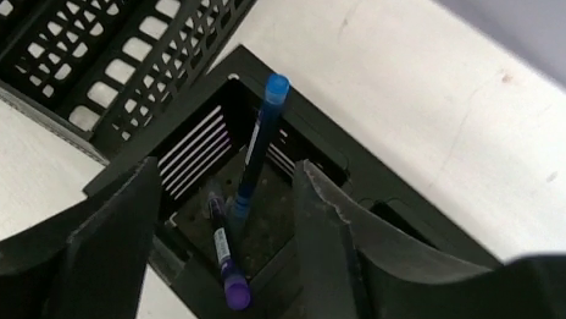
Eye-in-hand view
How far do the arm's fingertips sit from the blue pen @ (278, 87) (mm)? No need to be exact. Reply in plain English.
Measured from the fingertips, the blue pen @ (278, 87) is 74 mm away.
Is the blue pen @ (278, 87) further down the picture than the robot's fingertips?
No.
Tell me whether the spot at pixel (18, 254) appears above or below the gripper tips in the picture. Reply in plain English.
In the picture, the spot at pixel (18, 254) is below the gripper tips.
